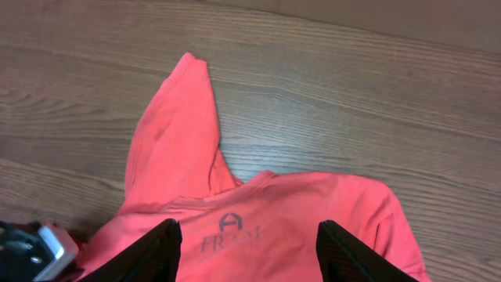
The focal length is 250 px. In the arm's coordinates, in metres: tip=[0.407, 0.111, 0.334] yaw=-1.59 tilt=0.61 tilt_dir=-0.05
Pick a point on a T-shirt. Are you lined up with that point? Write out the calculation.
T-shirt: at (249, 222)
Spot straight below the gripper: (245, 196)
Gap right in the image ≈ 0.006 m
Gap up in the image ≈ -0.040 m
Image right, in the arm's axes = (cos(yaw), sin(yaw)) = (cos(-1.59), sin(-1.59)) = (-0.019, -1.000)
Image up, in the arm's axes = (-sin(yaw), cos(yaw)) = (1.000, -0.019)
Move = gap right · image right + gap up · image up = 0.006 · (-0.019, -1.000) + (-0.040) · (1.000, -0.019) = (-0.040, -0.005) m
New position = tip + move = (0.407, 0.111) + (-0.040, -0.005) = (0.367, 0.106) m
Length of the move = √((-0.040)² + (-0.005)²) = 0.040 m
Lined up (within 0.02 m)? 0.040 ≥ 0.02, so no
